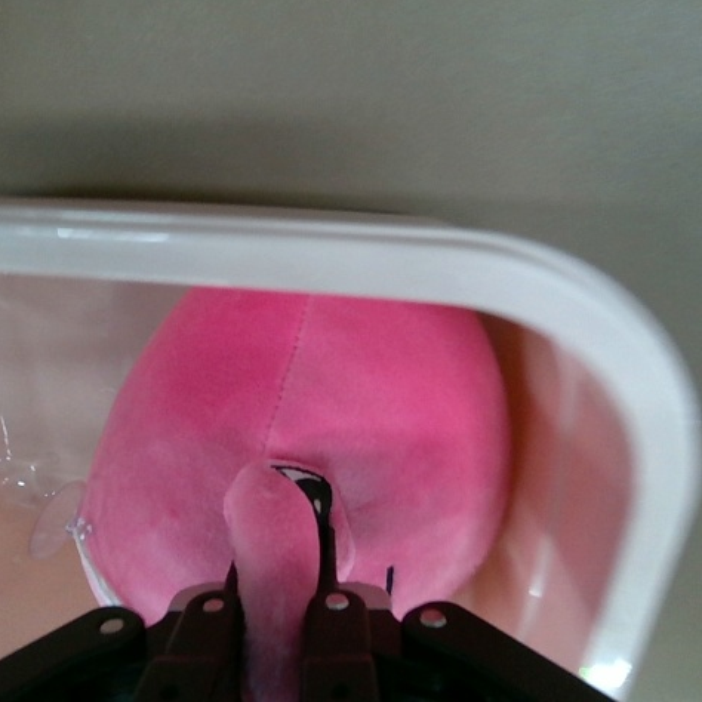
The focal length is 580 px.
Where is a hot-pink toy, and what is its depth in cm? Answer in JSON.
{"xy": [373, 394], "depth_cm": 17.1}
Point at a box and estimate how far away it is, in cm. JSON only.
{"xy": [2, 316], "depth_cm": 29.6}
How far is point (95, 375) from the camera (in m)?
0.300
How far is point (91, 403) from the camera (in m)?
0.308
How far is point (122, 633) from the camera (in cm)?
10.8
